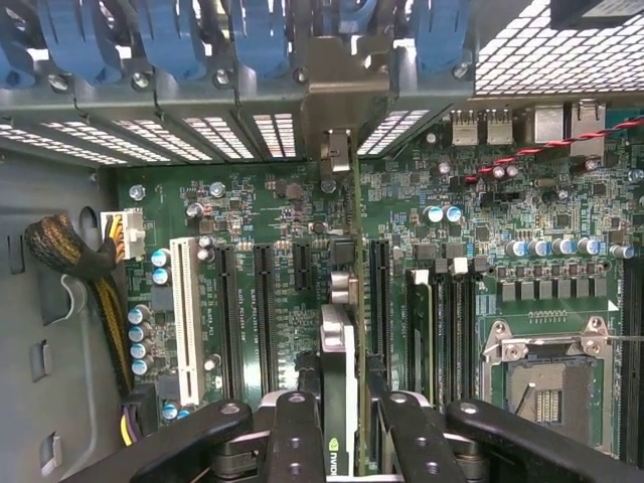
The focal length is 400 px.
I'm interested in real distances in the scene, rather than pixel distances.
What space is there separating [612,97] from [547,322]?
0.118m

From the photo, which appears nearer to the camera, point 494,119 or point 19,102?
point 19,102

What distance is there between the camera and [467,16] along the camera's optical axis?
0.087 m

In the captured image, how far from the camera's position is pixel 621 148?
0.707 ft

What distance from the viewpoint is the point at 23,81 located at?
9.4 cm

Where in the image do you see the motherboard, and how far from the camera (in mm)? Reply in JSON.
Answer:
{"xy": [474, 253], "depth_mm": 215}

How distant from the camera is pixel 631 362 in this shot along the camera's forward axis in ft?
0.729

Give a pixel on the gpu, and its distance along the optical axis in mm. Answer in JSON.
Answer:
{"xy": [340, 352], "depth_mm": 140}

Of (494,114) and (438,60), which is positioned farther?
(494,114)

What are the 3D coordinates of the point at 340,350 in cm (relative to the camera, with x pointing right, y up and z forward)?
(0.7, -3.7, 14.2)

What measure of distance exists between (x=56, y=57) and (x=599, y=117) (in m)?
0.214

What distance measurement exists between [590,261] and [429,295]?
0.332 ft

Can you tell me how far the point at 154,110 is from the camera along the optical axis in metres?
0.104

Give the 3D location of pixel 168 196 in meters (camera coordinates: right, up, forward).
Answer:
(-0.080, 0.026, 0.207)

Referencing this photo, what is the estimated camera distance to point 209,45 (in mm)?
96

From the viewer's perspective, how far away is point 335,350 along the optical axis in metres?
0.141

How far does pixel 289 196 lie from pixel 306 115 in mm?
96

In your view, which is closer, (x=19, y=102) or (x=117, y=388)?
(x=19, y=102)

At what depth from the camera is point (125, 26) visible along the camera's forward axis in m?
0.093
